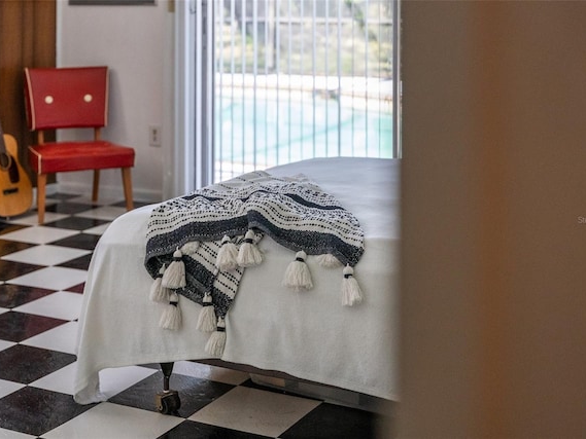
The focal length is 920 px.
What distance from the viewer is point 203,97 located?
5574 mm

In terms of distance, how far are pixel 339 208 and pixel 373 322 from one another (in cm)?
40

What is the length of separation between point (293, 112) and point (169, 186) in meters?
0.89

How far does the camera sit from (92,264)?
251cm

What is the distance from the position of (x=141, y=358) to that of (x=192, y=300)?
0.22 metres

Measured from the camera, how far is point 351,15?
5218mm

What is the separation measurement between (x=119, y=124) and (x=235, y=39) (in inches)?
38.2

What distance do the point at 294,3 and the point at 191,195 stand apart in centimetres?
295

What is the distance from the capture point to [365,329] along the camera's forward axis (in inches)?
85.5

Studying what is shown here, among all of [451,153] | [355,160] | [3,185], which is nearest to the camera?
[451,153]

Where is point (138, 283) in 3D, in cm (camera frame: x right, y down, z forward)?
(-41, 17, 242)

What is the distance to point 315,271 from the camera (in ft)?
7.24

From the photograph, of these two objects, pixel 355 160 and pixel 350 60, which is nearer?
pixel 355 160

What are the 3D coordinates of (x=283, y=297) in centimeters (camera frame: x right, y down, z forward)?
(-2, 19, 224)

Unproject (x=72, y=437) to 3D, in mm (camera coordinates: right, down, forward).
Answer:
(-564, 559, 2361)

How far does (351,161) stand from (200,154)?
2259mm

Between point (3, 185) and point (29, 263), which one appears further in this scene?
point (3, 185)

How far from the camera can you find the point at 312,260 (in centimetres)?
221

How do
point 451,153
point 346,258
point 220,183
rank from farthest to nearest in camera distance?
point 220,183 > point 346,258 > point 451,153

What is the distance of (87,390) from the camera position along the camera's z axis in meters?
2.51

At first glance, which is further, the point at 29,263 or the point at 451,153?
the point at 29,263

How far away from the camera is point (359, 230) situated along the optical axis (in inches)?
88.6

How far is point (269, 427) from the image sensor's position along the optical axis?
2.40 m
